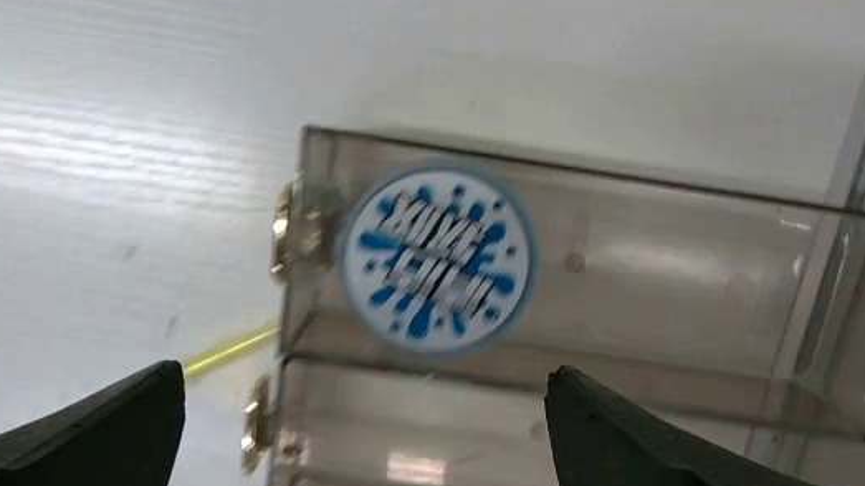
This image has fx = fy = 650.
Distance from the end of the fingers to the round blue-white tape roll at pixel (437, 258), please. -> About 68 mm.
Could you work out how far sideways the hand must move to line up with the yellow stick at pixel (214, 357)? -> Left 73 mm.
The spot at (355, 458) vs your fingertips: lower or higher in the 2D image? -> Lower.
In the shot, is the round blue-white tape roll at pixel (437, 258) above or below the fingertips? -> Above.
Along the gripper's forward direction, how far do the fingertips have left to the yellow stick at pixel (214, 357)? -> About 85 mm.
